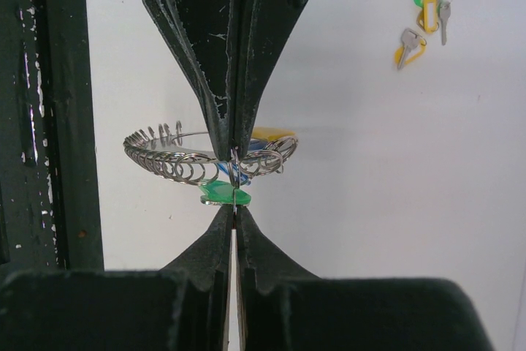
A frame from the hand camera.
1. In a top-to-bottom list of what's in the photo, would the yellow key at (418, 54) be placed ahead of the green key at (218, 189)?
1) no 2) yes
2
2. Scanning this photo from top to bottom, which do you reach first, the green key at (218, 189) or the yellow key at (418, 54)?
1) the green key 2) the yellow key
2
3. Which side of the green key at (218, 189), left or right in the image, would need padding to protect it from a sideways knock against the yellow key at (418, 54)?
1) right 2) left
1
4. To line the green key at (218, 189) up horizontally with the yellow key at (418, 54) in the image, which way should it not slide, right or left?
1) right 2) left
2
